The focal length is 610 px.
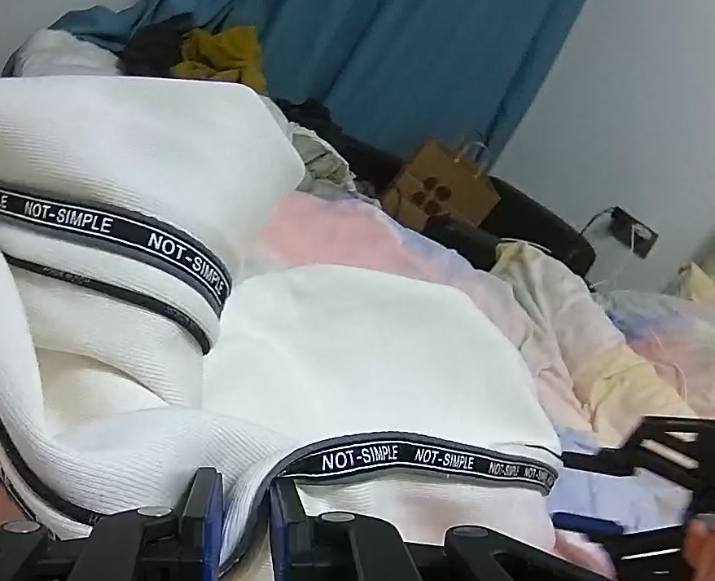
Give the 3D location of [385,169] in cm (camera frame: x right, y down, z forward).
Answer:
(9.9, -39.9, 198.9)

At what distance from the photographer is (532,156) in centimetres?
218.2

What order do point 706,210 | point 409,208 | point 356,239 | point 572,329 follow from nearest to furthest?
point 356,239
point 572,329
point 706,210
point 409,208

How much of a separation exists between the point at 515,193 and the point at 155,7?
1.212 metres

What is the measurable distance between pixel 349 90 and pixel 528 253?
3.256ft

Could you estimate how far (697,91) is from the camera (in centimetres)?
166.5

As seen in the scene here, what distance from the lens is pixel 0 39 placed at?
136.8 cm

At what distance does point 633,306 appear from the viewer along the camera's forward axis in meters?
1.221

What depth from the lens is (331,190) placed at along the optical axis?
1.440 m

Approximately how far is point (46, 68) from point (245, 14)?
0.698 metres

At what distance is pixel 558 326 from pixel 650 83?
1322 millimetres

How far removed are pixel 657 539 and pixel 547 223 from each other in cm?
156.7

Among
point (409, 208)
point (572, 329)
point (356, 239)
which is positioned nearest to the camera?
point (356, 239)

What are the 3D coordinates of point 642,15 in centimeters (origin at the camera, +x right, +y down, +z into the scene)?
(106.0, -99.5, 187.2)

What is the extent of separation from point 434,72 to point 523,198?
527 millimetres

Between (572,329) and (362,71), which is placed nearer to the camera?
(572,329)

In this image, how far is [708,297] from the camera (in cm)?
134.1

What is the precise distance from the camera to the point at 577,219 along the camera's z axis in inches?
77.47

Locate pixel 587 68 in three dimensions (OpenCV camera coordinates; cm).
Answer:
(87.2, -82.2, 204.1)

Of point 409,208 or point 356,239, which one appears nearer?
point 356,239

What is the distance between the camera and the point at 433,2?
6.140 feet

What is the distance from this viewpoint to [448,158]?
1873mm
